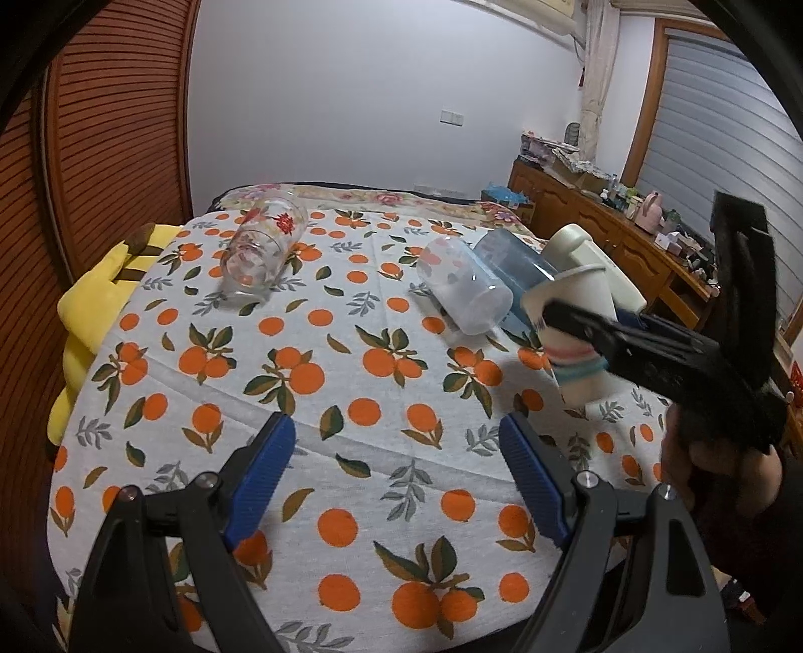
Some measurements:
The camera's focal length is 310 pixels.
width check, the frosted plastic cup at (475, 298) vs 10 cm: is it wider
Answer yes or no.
No.
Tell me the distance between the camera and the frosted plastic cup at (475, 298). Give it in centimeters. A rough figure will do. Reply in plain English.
Along the camera's viewing axis, the frosted plastic cup at (475, 298) is 24 cm out.
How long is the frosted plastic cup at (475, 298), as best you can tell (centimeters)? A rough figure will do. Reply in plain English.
At full length, the frosted plastic cup at (475, 298) measures close to 9 cm.
